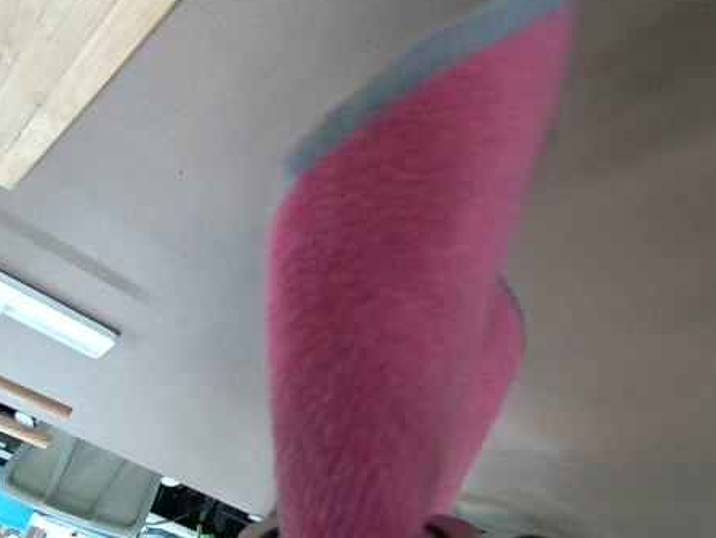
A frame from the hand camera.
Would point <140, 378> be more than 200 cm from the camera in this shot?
no
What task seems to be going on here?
A cloth seems to be being picked up or handled, perhaps to fold it or wipe with it.
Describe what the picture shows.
A fuzzy pink cloth with a grey edge is held up close to the camera in front of a plain greyish surface, with pale wood at the top left, a white light fixture at the left, and a grey plastic bin and some clutter at the bottom left.
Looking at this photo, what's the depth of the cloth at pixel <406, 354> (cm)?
12.5 cm, roughly.
